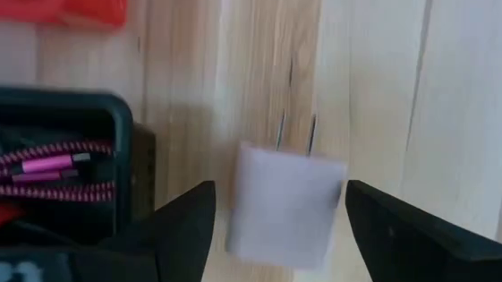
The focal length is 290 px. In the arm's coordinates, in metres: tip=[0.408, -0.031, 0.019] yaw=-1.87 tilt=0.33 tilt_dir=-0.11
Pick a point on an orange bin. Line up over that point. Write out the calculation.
Orange bin: pixel (74, 2)
Where the gripper would land: (283, 194)
Offset right in the picture: about -0.062 m
Offset up in the picture: about 0.061 m
Picture right, in the arm's axes = (cos(yaw), sin(yaw)) = (cos(-1.87), sin(-1.87)) = (-0.295, -0.956)
Picture up, in the arm's axes = (-sin(yaw), cos(yaw)) = (0.956, -0.295)
Move = offset right * picture right + offset up * picture up = -0.062 * (-0.295, -0.956) + 0.061 * (0.956, -0.295) = (0.077, 0.041) m
New position = tip + move = (0.408, -0.031) + (0.077, 0.041) = (0.485, 0.010) m
Distance to move = sqrt(0.077^2 + 0.041^2) = 0.087 m
Already lined up (within 0.02 m)? 0.087 >= 0.02, so no
